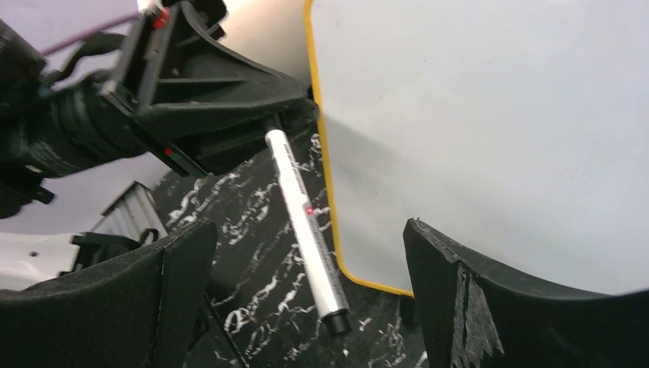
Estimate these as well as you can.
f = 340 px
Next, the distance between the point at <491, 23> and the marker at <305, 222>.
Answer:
17.2 cm
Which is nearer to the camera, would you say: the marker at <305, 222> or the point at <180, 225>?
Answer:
The marker at <305, 222>
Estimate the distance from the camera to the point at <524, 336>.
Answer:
6.1 cm
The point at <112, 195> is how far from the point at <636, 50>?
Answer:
78.5 cm
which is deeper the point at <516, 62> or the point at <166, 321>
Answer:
The point at <516, 62>
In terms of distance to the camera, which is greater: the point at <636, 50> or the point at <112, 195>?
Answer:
The point at <112, 195>
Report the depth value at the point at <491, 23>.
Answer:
20.4 cm
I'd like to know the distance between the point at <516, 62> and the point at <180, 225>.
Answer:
53.4 cm
